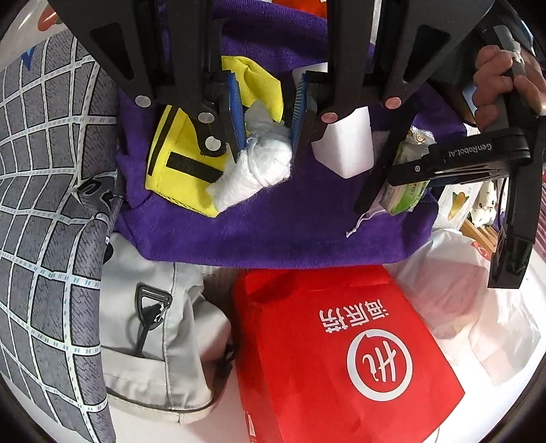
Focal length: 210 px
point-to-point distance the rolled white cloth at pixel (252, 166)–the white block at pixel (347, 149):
64 mm.
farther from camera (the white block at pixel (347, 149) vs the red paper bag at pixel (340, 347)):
The red paper bag.
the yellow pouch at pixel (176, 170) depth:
126 mm.
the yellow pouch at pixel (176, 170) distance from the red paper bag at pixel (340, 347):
201 mm.
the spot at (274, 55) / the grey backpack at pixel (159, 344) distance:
247 mm.
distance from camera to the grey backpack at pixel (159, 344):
134 mm.
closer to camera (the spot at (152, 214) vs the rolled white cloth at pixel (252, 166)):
The rolled white cloth at pixel (252, 166).
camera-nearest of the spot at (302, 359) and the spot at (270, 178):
The spot at (270, 178).
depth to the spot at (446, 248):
244 mm.
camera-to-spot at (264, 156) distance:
106 mm.
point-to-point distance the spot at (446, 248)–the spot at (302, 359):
286 mm.
